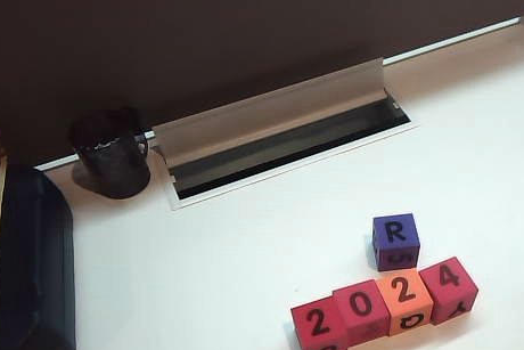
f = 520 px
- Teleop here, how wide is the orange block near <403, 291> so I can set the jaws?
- 0.05 metres.
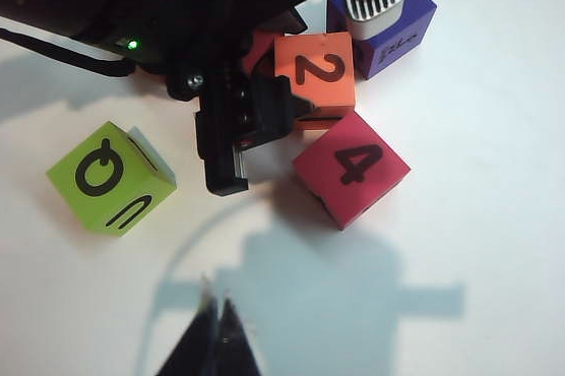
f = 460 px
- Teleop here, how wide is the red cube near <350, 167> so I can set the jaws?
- 0.05 metres.
